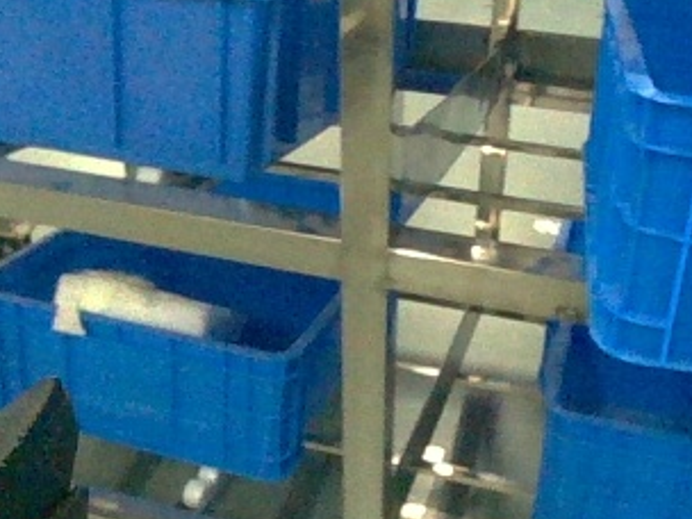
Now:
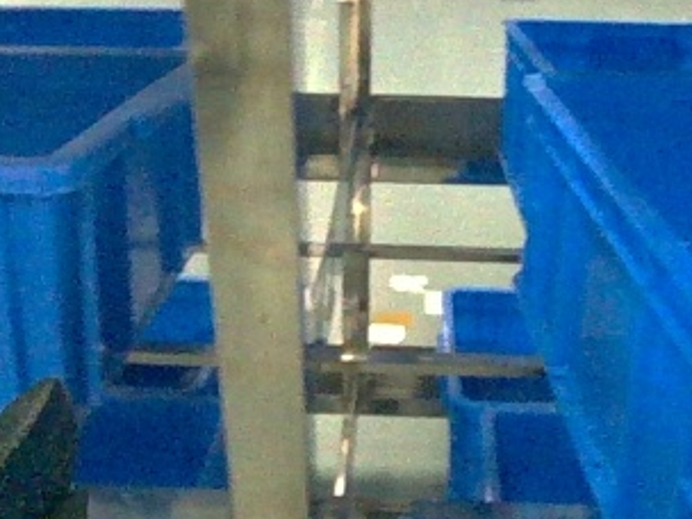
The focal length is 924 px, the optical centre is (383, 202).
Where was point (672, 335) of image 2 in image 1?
[615, 91]
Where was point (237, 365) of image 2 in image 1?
[351, 98]
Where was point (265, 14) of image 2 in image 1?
out of view
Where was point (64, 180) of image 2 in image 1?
out of view
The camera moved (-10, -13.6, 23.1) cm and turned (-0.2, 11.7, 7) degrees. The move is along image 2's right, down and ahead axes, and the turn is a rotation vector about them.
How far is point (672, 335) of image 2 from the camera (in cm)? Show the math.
Match in image 1: (615, 91)
Lens distortion: small
Without the rotation = (615, 91) rotated by (0.2, -11.7, -7) degrees = (407, 75)
Disparity in x = 407 - 672 = -265 px
Pixels from centre = 407 - 383 = 24 px
Depth = (focal length * move right - pixels from centre * move ahead) / disparity = (924 * (-10) - 24 * 23.1) / (-265) = (-9240 - 554.4) / (-265) = -9794.4 / (-265) = 37.0 cm
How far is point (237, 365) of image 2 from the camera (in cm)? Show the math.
Match in image 1: (351, 98)
Lens distortion: small
Without the rotation = (351, 98) rotated by (0.2, -11.7, -7) degrees = (145, 108)
Disparity in y = 108 - 365 = -257 px
Pixels from centre = 108 - 202 = -94 px
Depth = (focal length * move down - pixels from centre * move ahead) / disparity = (924 * (-13.6) - (-94) * 23.1) / (-257) = (-12566.4 - (-2171.4)) / (-257) = -10395 / (-257) = 40.4 cm
